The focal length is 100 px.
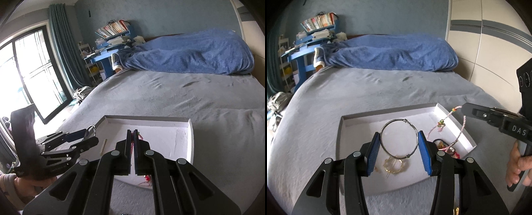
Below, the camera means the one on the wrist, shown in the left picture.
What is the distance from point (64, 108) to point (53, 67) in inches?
35.70

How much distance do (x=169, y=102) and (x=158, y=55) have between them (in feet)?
2.041

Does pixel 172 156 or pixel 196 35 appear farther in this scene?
pixel 196 35

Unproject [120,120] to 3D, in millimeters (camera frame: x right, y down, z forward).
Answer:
(-37, 40, 348)

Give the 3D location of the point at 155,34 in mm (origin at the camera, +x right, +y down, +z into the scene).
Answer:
(389, -1176, 1263)

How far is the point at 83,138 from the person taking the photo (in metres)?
0.199

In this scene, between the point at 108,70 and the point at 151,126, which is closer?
the point at 151,126

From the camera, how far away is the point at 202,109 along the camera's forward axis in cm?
29.6

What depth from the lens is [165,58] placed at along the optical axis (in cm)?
76.0

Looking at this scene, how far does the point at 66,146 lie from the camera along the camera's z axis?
324 mm

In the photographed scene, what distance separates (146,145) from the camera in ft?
0.294

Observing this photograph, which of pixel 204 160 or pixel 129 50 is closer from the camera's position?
pixel 204 160

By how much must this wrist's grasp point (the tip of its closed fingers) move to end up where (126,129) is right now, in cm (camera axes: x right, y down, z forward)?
(-1.7, 3.2, 19.4)

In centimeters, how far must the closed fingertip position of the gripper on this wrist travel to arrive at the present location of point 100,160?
6.6

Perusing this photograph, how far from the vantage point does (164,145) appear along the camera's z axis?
0.236 metres

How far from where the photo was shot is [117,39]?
3.427 feet

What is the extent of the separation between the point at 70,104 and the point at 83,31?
167.0cm

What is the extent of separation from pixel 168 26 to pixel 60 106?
2.469 metres

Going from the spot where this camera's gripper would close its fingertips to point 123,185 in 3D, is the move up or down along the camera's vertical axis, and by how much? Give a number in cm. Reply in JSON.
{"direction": "down", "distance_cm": 13.1}

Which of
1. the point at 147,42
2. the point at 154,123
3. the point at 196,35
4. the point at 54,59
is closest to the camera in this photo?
the point at 154,123

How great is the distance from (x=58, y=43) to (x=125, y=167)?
2.226 m

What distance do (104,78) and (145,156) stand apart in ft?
6.939

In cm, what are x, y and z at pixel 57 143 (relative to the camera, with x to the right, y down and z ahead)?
(-15.2, 7.2, 16.0)

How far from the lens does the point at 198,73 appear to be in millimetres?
600

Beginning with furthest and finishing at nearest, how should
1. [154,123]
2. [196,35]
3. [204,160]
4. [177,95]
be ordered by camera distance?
[196,35]
[177,95]
[154,123]
[204,160]

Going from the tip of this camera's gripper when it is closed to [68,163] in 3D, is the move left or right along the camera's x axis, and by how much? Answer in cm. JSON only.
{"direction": "left", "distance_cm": 8.4}

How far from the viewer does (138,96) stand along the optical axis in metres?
0.501
